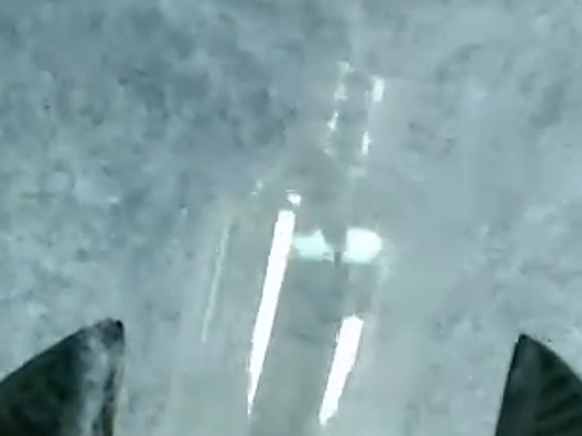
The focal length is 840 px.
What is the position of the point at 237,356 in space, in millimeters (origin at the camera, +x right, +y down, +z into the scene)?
(-11, 28, 173)

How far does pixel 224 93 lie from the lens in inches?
6.20

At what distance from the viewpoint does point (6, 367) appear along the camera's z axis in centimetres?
16.8

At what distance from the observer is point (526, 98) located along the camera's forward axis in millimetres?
166

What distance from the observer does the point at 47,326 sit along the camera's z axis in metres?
0.17

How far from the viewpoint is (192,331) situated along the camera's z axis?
0.559 ft

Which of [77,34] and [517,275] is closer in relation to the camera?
[77,34]

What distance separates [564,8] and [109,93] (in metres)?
0.09

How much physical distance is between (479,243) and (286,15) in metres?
0.06

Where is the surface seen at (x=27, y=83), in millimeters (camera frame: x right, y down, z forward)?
(-48, -25, 152)

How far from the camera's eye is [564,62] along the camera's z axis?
165mm

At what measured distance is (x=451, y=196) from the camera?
17.0cm

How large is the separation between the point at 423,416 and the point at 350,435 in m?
0.02

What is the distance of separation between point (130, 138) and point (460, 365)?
0.272ft

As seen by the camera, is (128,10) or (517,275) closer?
(128,10)

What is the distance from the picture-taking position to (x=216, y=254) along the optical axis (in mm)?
166
